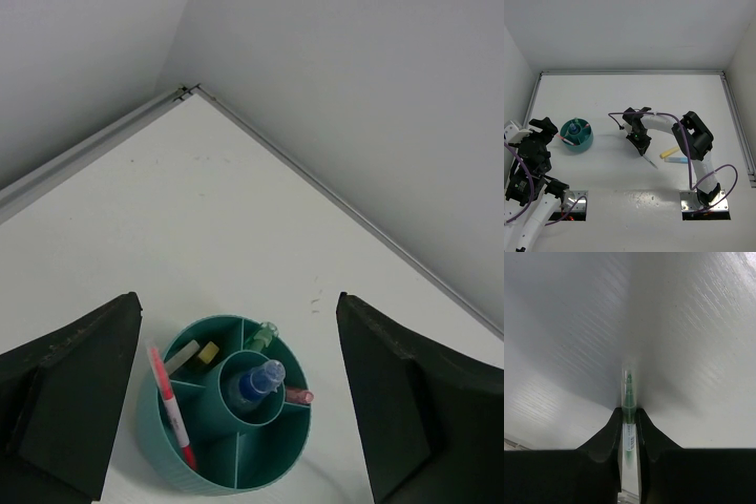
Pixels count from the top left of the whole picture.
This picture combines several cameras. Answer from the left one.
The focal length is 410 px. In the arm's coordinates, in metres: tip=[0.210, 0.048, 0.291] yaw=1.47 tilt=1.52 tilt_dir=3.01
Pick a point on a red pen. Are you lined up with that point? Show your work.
Red pen: at (171, 403)
Going straight down, the gripper lands at: (84, 453)
Offset right in the picture ≈ 0.044 m
Offset up in the picture ≈ 0.025 m
Picture right, in the arm's axes = (cos(yaw), sin(yaw)) = (cos(1.47), sin(1.47)) = (0.101, 0.995)
Picture up, in the arm's axes = (-sin(yaw), cos(yaw)) = (-0.995, 0.101)
Move = offset right × picture right + offset up × picture up = 0.044 × (0.101, 0.995) + 0.025 × (-0.995, 0.101) = (-0.020, 0.046) m
Target = tip + move = (0.210, 0.048) + (-0.020, 0.046) = (0.190, 0.094) m
Distance to move = √((-0.020)² + 0.046²) = 0.050 m
Lined up (within 0.02 m)? 0.050 ≥ 0.02, so no
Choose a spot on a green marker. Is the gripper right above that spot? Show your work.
Green marker: at (263, 335)
Going straight down, the gripper lands at: (84, 453)
Offset right in the picture ≈ 0.125 m
Offset up in the picture ≈ 0.098 m
Picture right, in the arm's axes = (cos(yaw), sin(yaw)) = (cos(1.47), sin(1.47)) = (0.101, 0.995)
Picture up, in the arm's axes = (-sin(yaw), cos(yaw)) = (-0.995, 0.101)
Move = offset right × picture right + offset up × picture up = 0.125 × (0.101, 0.995) + 0.098 × (-0.995, 0.101) = (-0.085, 0.134) m
Target = tip + move = (0.210, 0.048) + (-0.085, 0.134) = (0.125, 0.182) m
Distance to move = √((-0.085)² + 0.134²) = 0.159 m
Lined up (within 0.02 m)? 0.159 ≥ 0.02, so no
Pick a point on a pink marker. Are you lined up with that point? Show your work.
Pink marker: at (298, 397)
Going straight down, the gripper lands at: (84, 453)
Offset right in the picture ≈ 0.160 m
Offset up in the picture ≈ 0.043 m
Picture right, in the arm's axes = (cos(yaw), sin(yaw)) = (cos(1.47), sin(1.47)) = (0.101, 0.995)
Picture up, in the arm's axes = (-sin(yaw), cos(yaw)) = (-0.995, 0.101)
Move = offset right × picture right + offset up × picture up = 0.160 × (0.101, 0.995) + 0.043 × (-0.995, 0.101) = (-0.027, 0.164) m
Target = tip + move = (0.210, 0.048) + (-0.027, 0.164) = (0.183, 0.212) m
Distance to move = √((-0.027)² + 0.164²) = 0.166 m
Lined up (within 0.02 m)? 0.166 ≥ 0.02, so no
